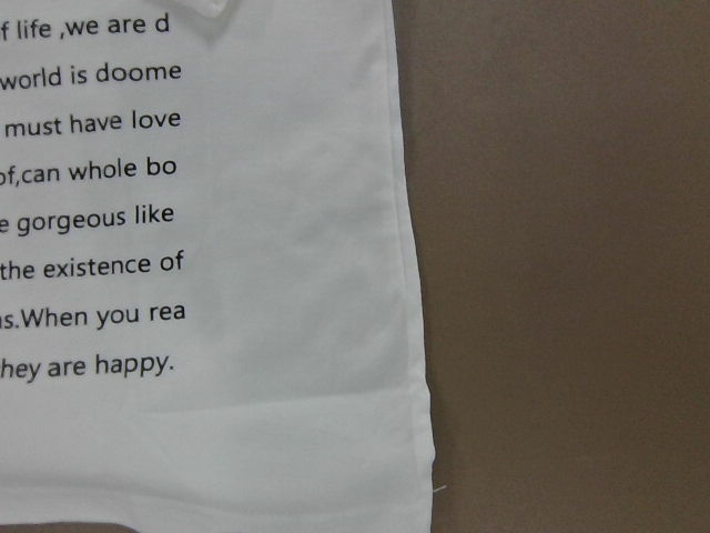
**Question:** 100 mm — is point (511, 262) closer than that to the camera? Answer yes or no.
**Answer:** No

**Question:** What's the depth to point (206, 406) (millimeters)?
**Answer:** 228 mm

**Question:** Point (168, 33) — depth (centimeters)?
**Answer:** 24.0 cm

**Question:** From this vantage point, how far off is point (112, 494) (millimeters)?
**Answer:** 226 mm

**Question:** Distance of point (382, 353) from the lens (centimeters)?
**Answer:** 22.7 cm

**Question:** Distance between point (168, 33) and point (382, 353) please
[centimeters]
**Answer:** 17.9 cm

